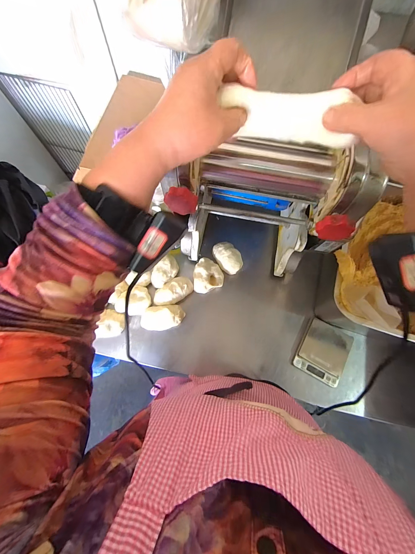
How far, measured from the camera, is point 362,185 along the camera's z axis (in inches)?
10.77

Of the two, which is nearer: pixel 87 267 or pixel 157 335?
pixel 87 267

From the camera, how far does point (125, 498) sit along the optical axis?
165mm

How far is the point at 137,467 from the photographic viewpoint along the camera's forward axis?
190mm

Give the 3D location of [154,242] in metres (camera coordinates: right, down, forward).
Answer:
(-0.053, -0.034, 0.225)

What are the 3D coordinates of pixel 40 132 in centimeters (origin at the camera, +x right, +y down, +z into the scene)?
(-74.0, -63.8, 101.4)

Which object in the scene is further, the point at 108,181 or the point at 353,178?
the point at 353,178

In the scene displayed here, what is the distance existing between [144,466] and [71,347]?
119mm

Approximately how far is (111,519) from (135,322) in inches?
16.27

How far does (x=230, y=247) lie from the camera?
59.5cm

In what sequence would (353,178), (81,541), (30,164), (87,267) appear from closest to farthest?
(81,541) → (87,267) → (353,178) → (30,164)

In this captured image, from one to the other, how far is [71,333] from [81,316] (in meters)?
0.018

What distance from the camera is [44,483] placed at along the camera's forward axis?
0.490 feet

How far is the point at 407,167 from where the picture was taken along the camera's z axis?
7.34 inches

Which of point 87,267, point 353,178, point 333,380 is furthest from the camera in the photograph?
point 333,380

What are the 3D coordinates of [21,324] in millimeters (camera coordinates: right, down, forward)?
(-151, 38, 186)

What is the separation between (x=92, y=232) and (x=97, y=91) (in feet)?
3.108

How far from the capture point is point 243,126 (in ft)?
0.819

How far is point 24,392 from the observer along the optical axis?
0.547 feet

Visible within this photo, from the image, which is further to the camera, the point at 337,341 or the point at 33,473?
the point at 337,341

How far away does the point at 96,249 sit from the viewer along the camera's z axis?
0.198 meters

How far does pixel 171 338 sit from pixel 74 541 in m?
0.427

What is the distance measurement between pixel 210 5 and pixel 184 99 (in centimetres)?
24.8
